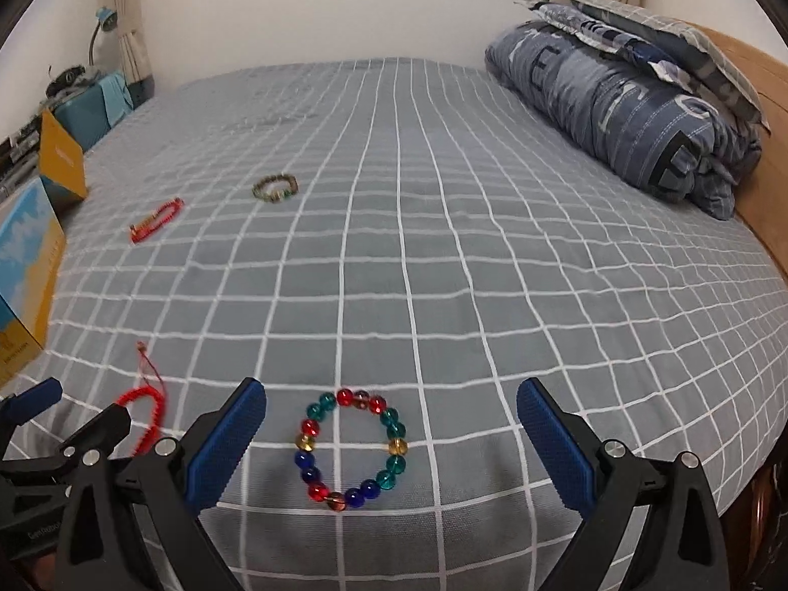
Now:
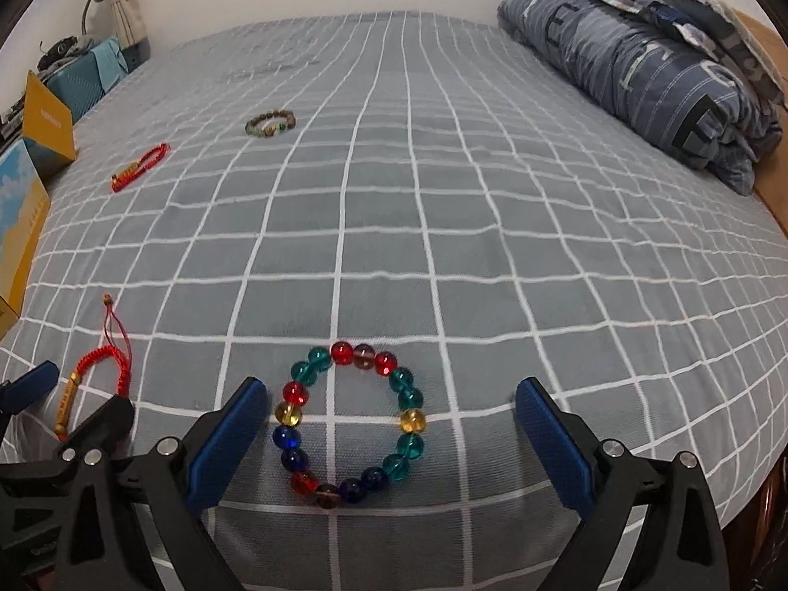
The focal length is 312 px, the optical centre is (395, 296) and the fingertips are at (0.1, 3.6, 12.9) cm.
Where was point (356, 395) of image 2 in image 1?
[355, 428]
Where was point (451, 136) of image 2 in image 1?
[435, 201]
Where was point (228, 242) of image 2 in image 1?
[247, 304]
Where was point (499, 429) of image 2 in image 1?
[464, 453]
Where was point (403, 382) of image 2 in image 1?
[390, 418]
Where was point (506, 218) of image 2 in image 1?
[478, 281]
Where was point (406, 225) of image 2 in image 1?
[394, 291]
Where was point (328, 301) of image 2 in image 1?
[333, 356]
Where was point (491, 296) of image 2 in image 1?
[462, 350]
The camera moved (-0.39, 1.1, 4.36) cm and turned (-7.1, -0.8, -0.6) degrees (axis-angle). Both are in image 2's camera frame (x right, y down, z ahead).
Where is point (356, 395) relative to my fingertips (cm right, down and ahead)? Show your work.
Match in image 1: (355, 428)
Lens distortion: too large to triangulate
Estimated depth ≈ 12.0 cm
Right of the camera ≈ -1.6 cm
Down from the camera ≈ 4.0 cm
Offset = (right, down, depth) - fingertips = (-1.6, 4.0, 12.0) - (0.1, 3.6, 12.9) = (-1.7, 0.4, -0.9) cm
Would closing now pinch that exact spot? yes
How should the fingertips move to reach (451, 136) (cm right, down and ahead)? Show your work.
Match in image 1: (435, 201)
Lens distortion: too large to triangulate
Estimated depth ≈ 25.9 cm
Right of the camera ≈ 5.2 cm
Down from the camera ≈ -14.9 cm
Offset = (right, down, depth) - fingertips = (5.2, -14.9, 25.9) - (0.1, 3.6, 12.9) = (5.1, -18.5, 13.0) cm
Would closing now pinch that exact spot? no
